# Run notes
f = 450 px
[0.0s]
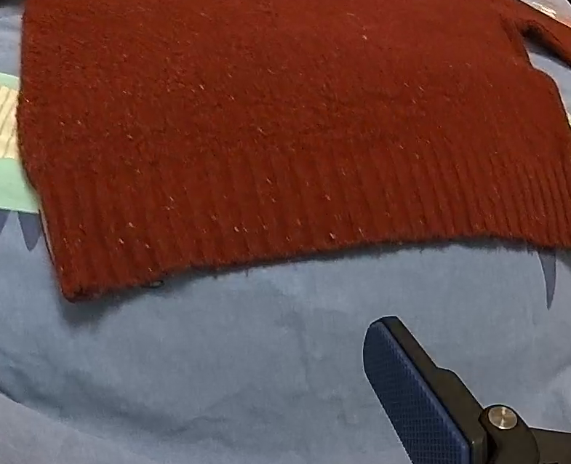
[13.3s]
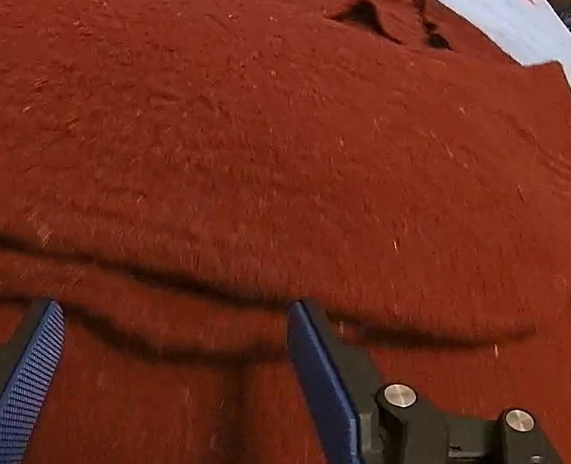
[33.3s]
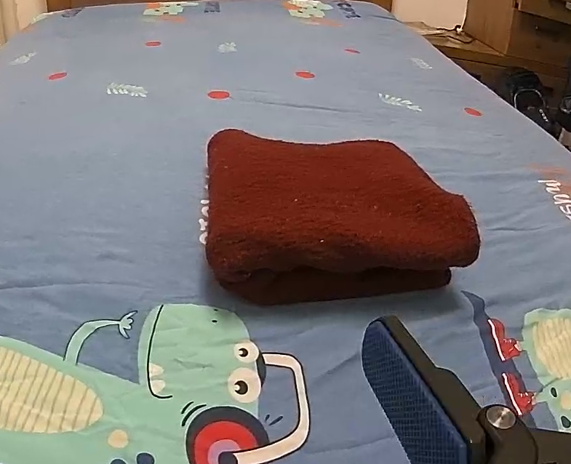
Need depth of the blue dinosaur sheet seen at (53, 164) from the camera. about 567 millimeters
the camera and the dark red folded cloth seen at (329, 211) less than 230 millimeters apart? no
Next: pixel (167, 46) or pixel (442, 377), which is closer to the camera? pixel (442, 377)
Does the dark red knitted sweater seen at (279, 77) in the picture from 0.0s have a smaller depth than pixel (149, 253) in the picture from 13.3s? no
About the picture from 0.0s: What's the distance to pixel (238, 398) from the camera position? about 206 millimeters
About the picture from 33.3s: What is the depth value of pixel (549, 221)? about 579 millimeters
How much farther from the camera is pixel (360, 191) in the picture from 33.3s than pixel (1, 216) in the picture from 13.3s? 322 millimeters
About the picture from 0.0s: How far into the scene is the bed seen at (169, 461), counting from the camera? about 184 millimeters
